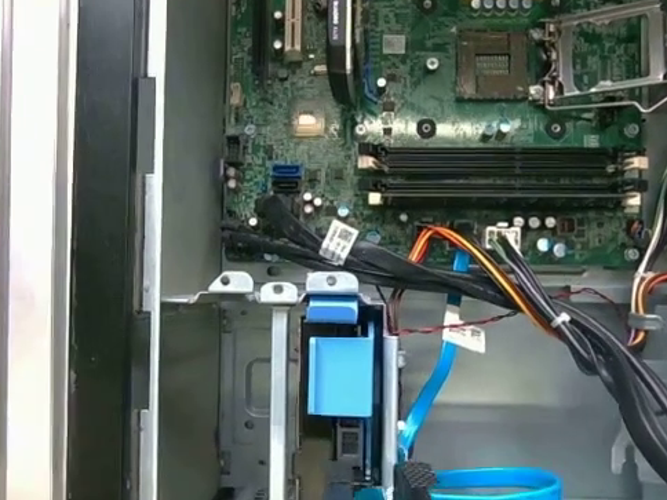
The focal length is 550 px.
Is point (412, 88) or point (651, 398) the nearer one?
point (651, 398)

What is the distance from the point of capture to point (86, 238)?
17.2 cm

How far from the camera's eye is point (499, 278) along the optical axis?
0.264 m

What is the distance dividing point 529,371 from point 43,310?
312 millimetres

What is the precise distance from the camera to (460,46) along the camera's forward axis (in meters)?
0.327

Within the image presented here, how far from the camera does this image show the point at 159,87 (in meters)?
0.181

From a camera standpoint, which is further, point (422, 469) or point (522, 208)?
point (522, 208)

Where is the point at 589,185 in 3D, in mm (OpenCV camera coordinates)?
(143, -36, 306)

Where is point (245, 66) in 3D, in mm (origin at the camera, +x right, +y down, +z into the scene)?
(-53, -111, 336)

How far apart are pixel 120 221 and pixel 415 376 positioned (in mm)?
210

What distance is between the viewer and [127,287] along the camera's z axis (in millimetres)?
172

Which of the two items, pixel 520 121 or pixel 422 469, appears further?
pixel 520 121

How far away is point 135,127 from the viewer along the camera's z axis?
0.583 ft

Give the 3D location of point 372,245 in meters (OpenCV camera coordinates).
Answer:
(0.018, -0.002, 0.255)

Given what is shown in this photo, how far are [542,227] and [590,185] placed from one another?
0.035 meters

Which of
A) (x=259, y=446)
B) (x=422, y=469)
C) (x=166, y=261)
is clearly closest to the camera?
(x=422, y=469)

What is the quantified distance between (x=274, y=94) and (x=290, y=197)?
6.5cm

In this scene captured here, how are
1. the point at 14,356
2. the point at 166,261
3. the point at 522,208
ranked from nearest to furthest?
1. the point at 166,261
2. the point at 522,208
3. the point at 14,356

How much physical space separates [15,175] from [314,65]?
8.27 inches

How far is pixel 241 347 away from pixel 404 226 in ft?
0.409

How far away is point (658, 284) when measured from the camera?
0.934 ft

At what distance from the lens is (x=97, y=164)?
0.570 feet

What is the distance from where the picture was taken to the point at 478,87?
324 mm
